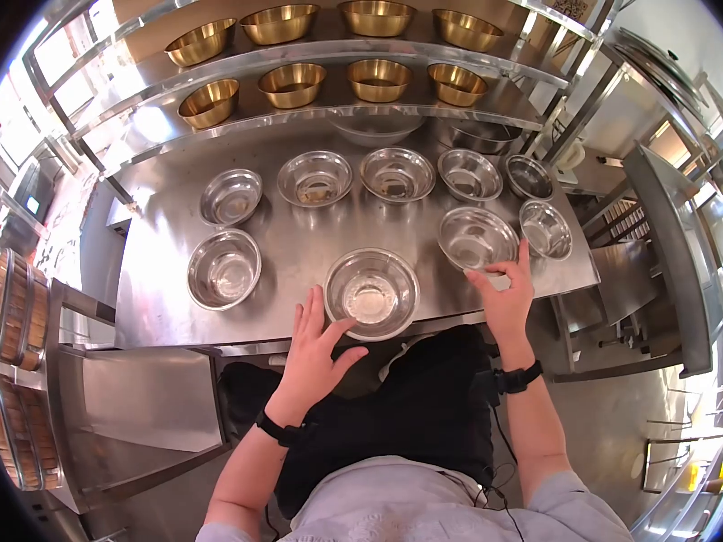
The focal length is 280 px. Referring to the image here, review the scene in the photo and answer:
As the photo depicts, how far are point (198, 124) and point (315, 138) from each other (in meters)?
0.31

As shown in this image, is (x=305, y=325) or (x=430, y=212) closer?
(x=305, y=325)

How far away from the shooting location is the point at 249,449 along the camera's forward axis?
30.2cm

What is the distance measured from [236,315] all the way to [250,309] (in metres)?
0.03

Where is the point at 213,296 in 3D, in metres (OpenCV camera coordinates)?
(-0.272, 0.044, 0.455)

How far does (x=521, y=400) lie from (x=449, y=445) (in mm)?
245

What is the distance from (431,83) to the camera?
516 mm

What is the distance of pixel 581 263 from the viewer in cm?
52.9

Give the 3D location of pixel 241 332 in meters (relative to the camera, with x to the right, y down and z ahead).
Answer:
(-0.217, 0.109, 0.458)

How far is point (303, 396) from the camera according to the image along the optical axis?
348mm

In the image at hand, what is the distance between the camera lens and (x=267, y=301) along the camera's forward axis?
52.1cm

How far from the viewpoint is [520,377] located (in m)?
0.34

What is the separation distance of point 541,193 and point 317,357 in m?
0.66

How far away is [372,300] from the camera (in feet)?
1.58

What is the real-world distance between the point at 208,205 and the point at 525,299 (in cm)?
62.5

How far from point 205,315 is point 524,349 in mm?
551

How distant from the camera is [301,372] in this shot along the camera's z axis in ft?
1.15

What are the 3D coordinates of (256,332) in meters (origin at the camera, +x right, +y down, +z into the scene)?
(-0.187, 0.108, 0.458)

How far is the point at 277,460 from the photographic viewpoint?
310 millimetres
